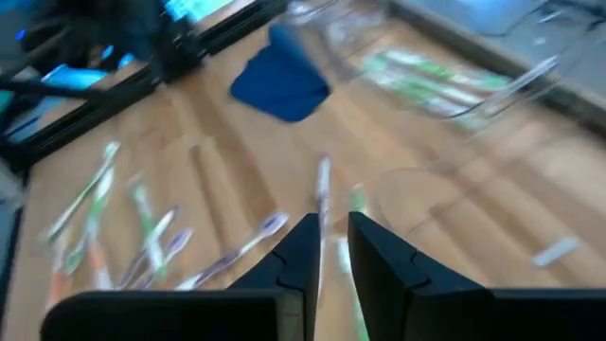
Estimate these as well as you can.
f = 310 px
Checking: how far is the surface at 270,273 from my camera right now? Tell me briefly.
=> I'd estimate 6.3 centimeters.
How far does the surface at 63,29 lie from the point of view of this shot? Tell me briefly.
=> Looks like 80.9 centimeters.
Which object, the surface at 182,75 or the surface at 542,241, has more distance to the camera? Tell me briefly.
=> The surface at 182,75, I'd say.
